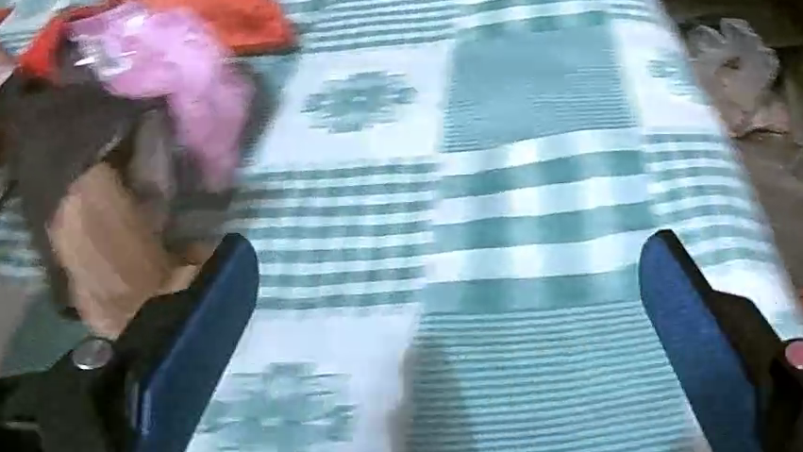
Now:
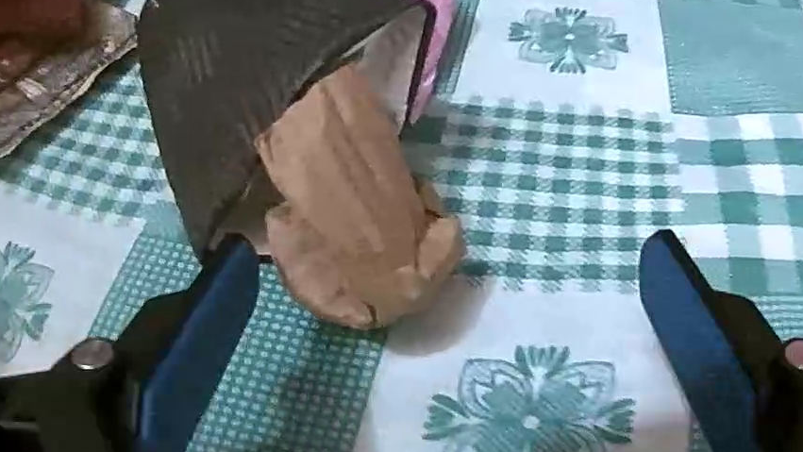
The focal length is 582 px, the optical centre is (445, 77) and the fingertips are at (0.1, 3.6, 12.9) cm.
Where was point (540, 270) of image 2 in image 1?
[295, 302]
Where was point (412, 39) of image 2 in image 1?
[161, 133]
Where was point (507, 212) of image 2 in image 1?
[276, 258]
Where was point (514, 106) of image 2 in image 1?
[297, 169]
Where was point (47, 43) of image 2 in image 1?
out of view
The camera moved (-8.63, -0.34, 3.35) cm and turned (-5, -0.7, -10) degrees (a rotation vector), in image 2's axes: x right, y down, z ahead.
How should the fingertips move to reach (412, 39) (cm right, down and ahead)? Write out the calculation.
Same point in image 1: (161, 133)
Lens distortion: too large to triangulate
Depth by eye ~ 14.5 cm
Right of the camera = (x - centre x) * depth / focal length = (412 - 445) * 14.5 / 582 = -0.8 cm
Down from the camera = (y - centre y) * depth / focal length = (39 - 77) * 14.5 / 582 = -0.9 cm
Offset = (right, down, depth) - fingertips = (-0.8, -0.9, 14.5) - (0.1, 3.6, 12.9) = (-0.9, -4.5, 1.6) cm
Would the fingertips close on that exact spot? no
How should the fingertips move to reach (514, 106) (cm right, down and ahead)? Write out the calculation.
Same point in image 1: (297, 169)
Lens distortion: small
Without the rotation = (297, 169) rotated by (5, 0.7, 10) degrees = (296, 91)
Parallax in x = 296 - 514 = -218 px
Pixels from centre = 296 - 445 = -149 px
Depth = (focal length * move right - pixels from centre * move ahead) / parallax = (582 * (-8.63) - (-149) * 3.35) / (-218) = (-5022.66 - (-499.15)) / (-218) = -4523.51 / (-218) = 20.8 cm
Right of the camera = (x - centre x) * depth / focal length = (514 - 445) * 20.8 / 582 = 2.5 cm
Down from the camera = (y - centre y) * depth / focal length = (106 - 77) * 20.8 / 582 = 1.0 cm
Offset = (right, down, depth) - fingertips = (2.5, 1.0, 20.8) - (0.1, 3.6, 12.9) = (2.4, -2.6, 7.9) cm
Would the fingertips close on that exact spot? no
